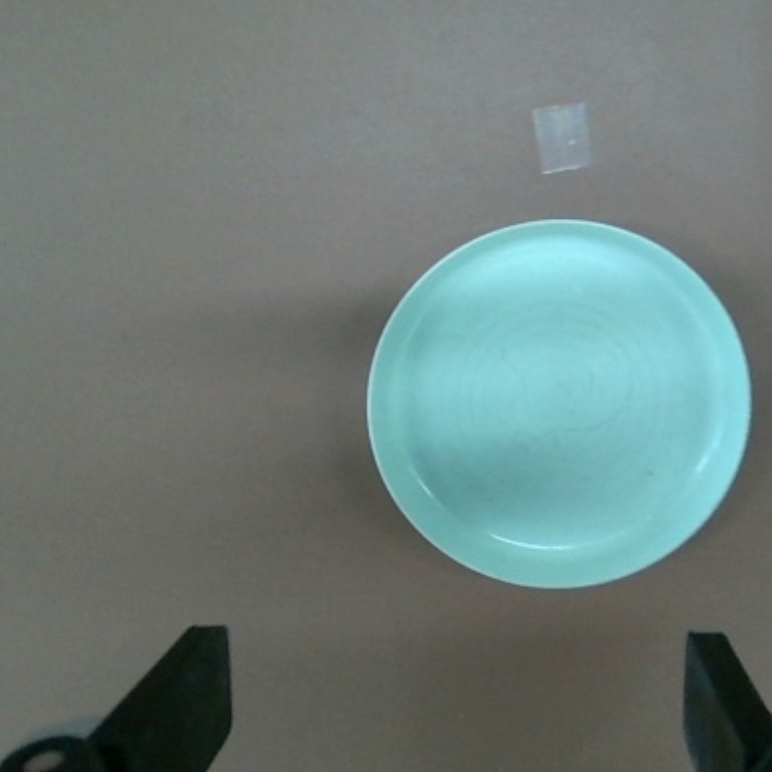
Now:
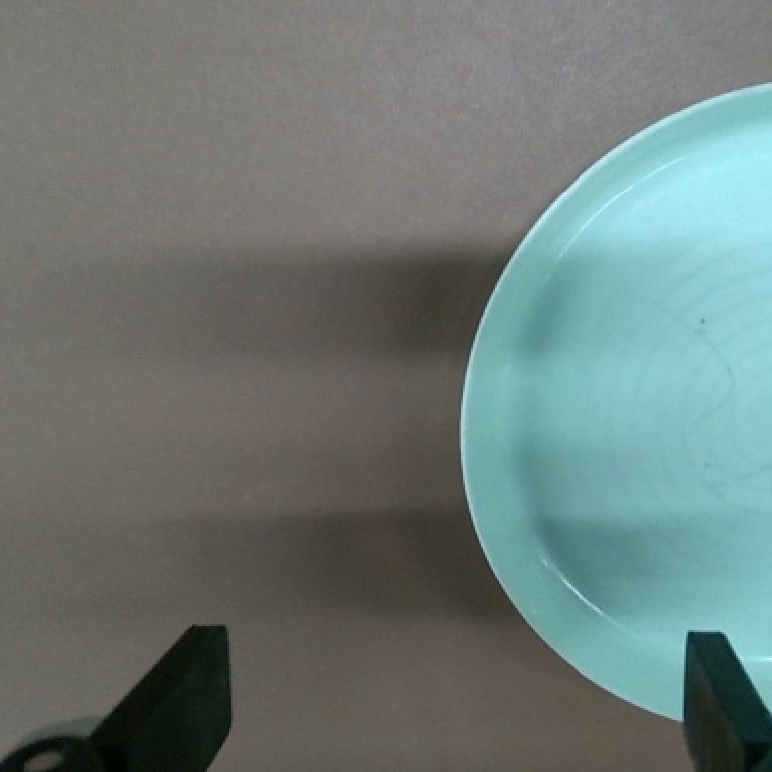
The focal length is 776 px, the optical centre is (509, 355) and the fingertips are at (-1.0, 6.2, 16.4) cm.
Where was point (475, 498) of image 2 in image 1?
[381, 459]
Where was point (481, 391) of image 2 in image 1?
[380, 397]
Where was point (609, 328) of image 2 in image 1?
[451, 356]
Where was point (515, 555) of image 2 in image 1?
[408, 490]
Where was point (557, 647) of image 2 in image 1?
[443, 548]
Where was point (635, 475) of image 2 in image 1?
[475, 439]
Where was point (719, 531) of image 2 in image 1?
[527, 471]
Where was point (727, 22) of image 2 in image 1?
[501, 184]
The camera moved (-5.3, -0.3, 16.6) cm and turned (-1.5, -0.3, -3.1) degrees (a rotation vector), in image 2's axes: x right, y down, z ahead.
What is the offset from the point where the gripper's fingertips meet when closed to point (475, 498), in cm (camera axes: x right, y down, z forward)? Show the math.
In image 1: (381, 459)
Lens distortion: small
Corrected for the turn = (381, 459) rotated by (1.5, 0.3, 3.1) degrees = (381, 431)
Disparity in x = 381 - 475 = -94 px
Pixels from centre = 381 - 509 = -128 px
Depth = (focal length × move right - pixels from centre × move ahead) / disparity = (776 × (-5.3) - (-128) × 16.6) / (-94) = (-4112.8 - (-2124.8)) / (-94) = -1988 / (-94) = 21.1 cm
Right of the camera = (x - centre x) × depth / focal length = (475 - 509) × 21.1 / 776 = -0.9 cm
Down from the camera = (y - centre y) × depth / focal length = (498 - 355) × 21.1 / 776 = 3.9 cm
From the fingertips = (right, down, depth) - fingertips = (-0.9, 3.9, 21.1) - (-1.0, 6.2, 16.4) = (0.1, -2.3, 4.7) cm
If I closed now, would that point be between the fingertips? no
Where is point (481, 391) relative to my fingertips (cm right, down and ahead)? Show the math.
In image 1: (380, 397)
Lens distortion: small
Corrected for the turn = (380, 397) rotated by (1.5, 0.3, 3.1) degrees = (383, 370)
Disparity in x = 383 - 481 = -98 px
Pixels from centre = 383 - 509 = -126 px
Depth = (focal length × move right - pixels from centre × move ahead) / disparity = (776 × (-5.3) - (-126) × 16.6) / (-98) = (-4112.8 - (-2091.6)) / (-98) = -2021.2 / (-98) = 20.6 cm
Right of the camera = (x - centre x) × depth / focal length = (481 - 509) × 20.6 / 776 = -0.7 cm
Down from the camera = (y - centre y) × depth / focal length = (391 - 355) × 20.6 / 776 = 1.0 cm
From the fingertips = (right, down, depth) - fingertips = (-0.7, 1.0, 20.6) - (-1.0, 6.2, 16.4) = (0.3, -5.2, 4.2) cm
If I closed now, would that point be between the fingertips? no
